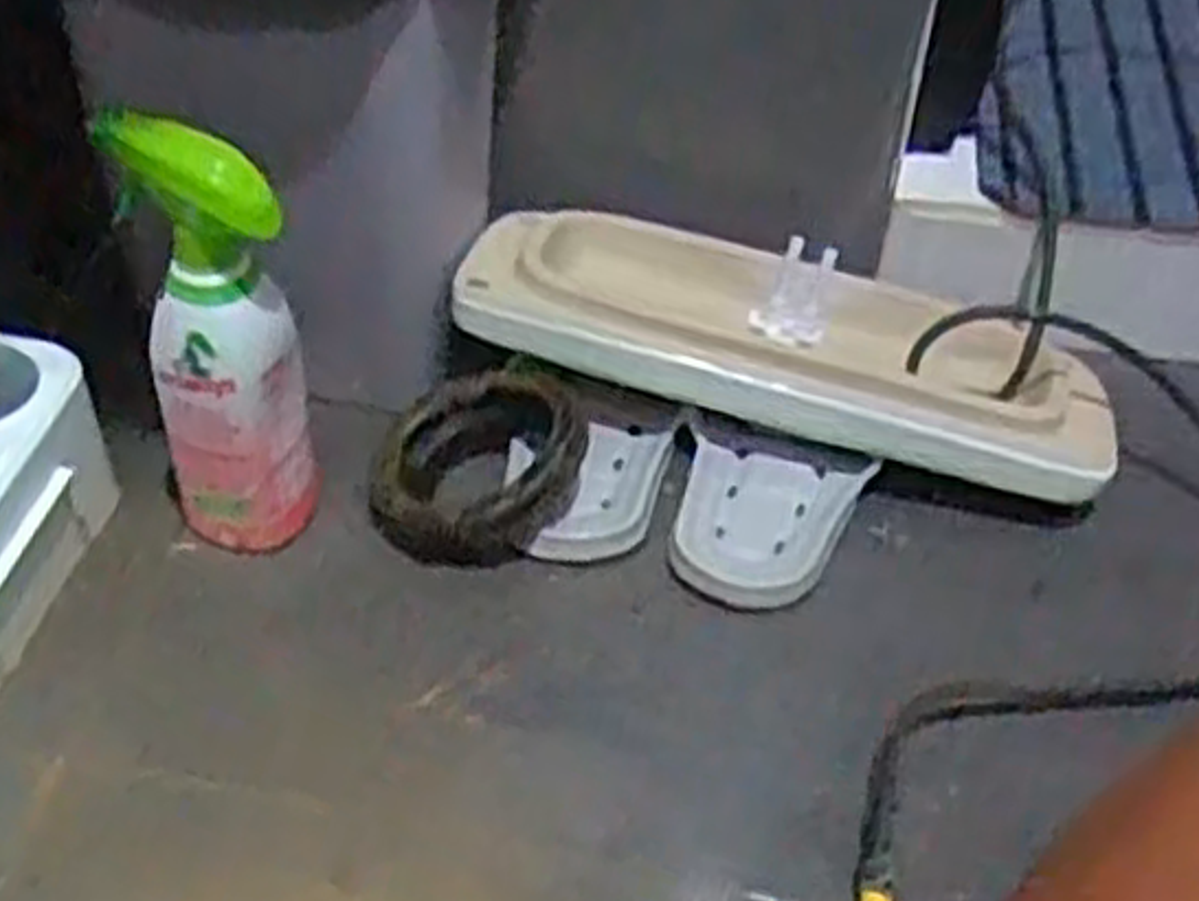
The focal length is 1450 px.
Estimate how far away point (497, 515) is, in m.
0.789
